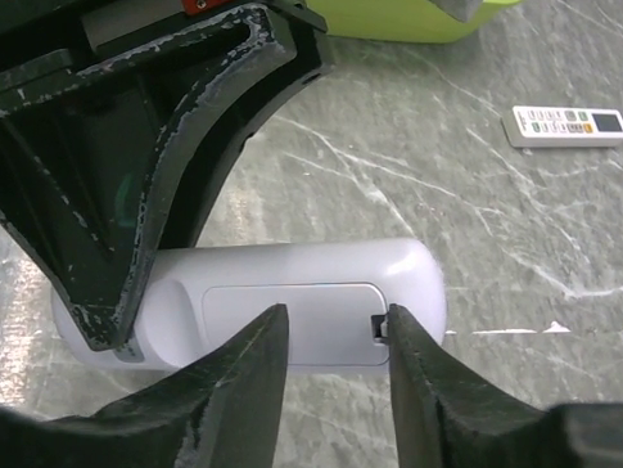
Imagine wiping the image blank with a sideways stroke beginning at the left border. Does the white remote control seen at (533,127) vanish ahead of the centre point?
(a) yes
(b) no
b
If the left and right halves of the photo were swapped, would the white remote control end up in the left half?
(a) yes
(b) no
a
